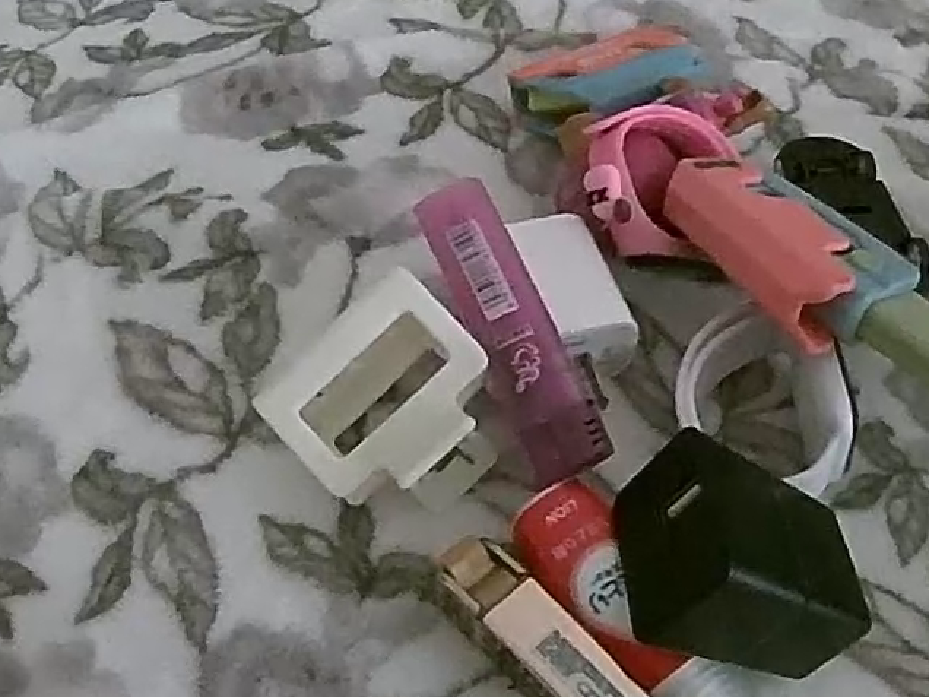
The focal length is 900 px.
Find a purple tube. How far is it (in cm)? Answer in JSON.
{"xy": [513, 328], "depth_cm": 21.9}
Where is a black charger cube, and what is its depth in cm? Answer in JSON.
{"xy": [742, 566], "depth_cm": 17.0}
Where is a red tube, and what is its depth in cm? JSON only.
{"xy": [586, 588], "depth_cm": 20.3}
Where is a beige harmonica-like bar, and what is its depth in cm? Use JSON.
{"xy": [586, 690], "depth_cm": 18.9}
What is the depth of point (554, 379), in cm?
21.7
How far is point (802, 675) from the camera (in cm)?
19.9
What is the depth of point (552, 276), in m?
0.242
